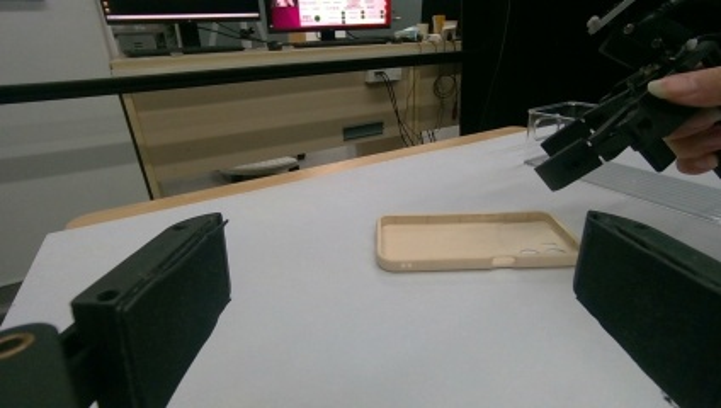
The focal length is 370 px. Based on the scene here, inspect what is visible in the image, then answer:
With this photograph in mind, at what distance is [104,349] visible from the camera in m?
0.057

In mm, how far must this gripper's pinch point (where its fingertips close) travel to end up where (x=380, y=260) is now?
189

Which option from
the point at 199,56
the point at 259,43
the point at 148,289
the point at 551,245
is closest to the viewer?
the point at 148,289

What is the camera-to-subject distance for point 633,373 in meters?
0.200

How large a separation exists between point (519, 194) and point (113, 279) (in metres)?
0.423

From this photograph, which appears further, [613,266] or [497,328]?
[497,328]

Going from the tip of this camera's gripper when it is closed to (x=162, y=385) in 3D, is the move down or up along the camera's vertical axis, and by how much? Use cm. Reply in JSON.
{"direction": "down", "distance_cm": 2.5}

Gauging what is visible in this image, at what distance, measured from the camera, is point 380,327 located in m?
0.241

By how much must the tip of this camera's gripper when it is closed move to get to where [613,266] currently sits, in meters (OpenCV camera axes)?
(0.045, 0.006, -0.034)

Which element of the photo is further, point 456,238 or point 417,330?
point 456,238

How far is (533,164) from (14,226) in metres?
1.542

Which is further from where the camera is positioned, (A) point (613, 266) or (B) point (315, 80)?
(B) point (315, 80)

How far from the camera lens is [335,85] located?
1.566 metres

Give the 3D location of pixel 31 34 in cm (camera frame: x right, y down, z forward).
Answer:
(-93.9, -48.1, 104.5)

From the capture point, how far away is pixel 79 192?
4.098ft

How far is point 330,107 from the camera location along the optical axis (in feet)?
5.235

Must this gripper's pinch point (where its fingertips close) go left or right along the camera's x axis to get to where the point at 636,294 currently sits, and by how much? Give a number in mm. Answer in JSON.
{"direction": "right", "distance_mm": 46}

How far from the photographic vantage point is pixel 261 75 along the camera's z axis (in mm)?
1104

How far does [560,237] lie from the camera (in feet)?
1.087

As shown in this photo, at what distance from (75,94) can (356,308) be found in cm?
101.8

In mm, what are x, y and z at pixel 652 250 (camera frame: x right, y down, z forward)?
(56, 9, 71)

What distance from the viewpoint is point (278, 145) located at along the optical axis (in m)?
1.553

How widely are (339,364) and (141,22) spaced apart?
179.3cm

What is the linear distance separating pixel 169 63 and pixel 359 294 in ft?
4.217

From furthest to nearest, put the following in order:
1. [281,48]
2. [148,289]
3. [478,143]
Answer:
1. [281,48]
2. [478,143]
3. [148,289]

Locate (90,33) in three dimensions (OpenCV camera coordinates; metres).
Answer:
(-0.817, -0.516, 1.104)

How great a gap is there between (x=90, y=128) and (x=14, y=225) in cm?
40.2
